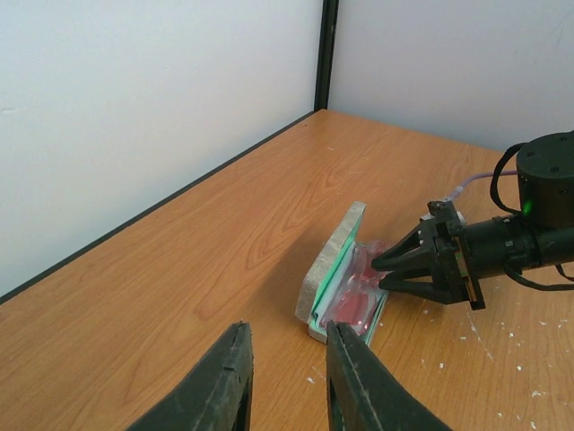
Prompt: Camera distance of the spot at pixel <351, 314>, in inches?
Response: 15.5 inches

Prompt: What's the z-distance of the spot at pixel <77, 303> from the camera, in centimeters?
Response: 40.4 centimeters

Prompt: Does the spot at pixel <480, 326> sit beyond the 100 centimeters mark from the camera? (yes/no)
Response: no

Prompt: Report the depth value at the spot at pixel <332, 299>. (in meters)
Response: 0.399 meters

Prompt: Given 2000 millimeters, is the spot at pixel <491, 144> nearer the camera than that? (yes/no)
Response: yes

